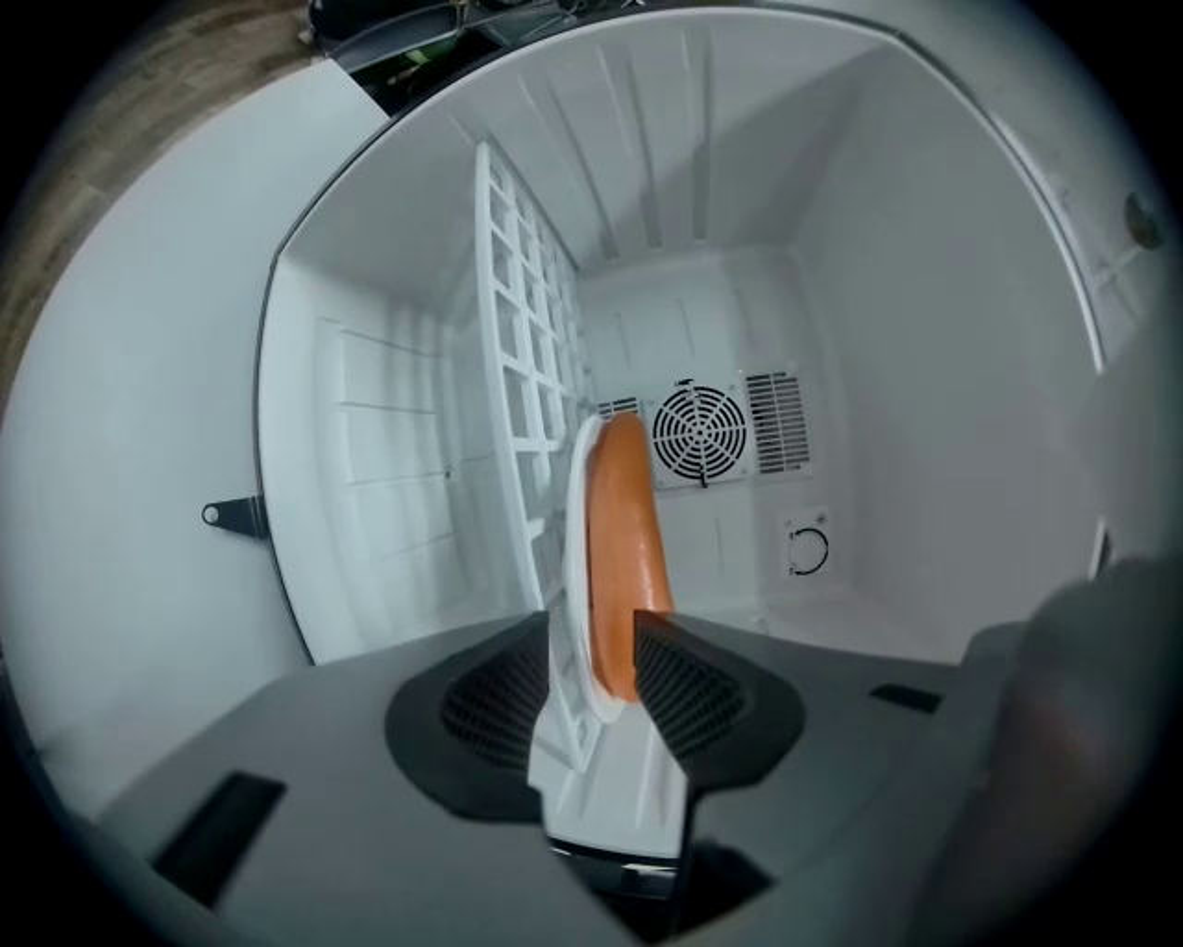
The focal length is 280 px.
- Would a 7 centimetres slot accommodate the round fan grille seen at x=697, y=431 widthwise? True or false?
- False.
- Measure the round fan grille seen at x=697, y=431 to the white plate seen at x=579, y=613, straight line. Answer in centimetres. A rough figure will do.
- 18 centimetres.
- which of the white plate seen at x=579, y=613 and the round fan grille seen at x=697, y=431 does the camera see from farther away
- The round fan grille.
